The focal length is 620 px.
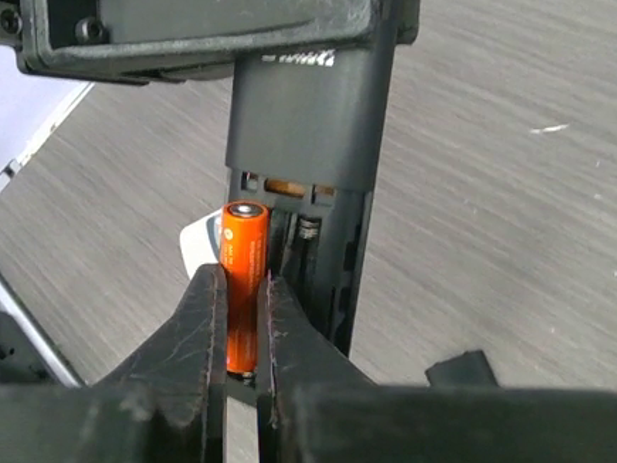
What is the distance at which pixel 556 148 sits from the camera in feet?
1.456

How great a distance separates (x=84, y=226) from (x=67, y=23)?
1.486ft

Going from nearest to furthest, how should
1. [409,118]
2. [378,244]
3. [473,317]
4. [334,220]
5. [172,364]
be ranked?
[172,364]
[334,220]
[473,317]
[378,244]
[409,118]

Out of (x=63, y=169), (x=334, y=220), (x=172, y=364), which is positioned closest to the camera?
(x=172, y=364)

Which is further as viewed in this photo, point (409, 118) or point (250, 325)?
point (409, 118)

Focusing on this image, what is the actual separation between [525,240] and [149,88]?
391 millimetres

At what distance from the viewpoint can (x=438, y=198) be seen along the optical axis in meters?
0.459

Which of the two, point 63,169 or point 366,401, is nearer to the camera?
point 366,401

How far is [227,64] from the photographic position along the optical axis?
161 mm

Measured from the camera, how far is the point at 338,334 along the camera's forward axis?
14.7 cm

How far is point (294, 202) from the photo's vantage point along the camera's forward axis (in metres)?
0.145

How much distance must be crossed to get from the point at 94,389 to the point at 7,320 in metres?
0.575

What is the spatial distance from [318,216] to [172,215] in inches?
16.24

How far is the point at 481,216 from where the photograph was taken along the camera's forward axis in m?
0.442

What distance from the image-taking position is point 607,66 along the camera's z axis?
1.496ft

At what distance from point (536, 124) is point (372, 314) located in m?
0.182

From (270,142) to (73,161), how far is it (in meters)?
0.522

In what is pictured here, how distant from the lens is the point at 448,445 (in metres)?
0.034

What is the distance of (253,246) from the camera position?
0.134 meters

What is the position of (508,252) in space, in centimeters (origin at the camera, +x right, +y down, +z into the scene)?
(13.4, 1.4, 42.6)

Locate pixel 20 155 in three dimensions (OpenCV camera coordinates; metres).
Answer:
(-0.323, -0.085, 0.658)

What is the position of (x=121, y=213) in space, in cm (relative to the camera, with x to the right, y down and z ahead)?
(-17.5, -1.7, 55.7)

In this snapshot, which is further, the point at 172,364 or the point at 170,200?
the point at 170,200
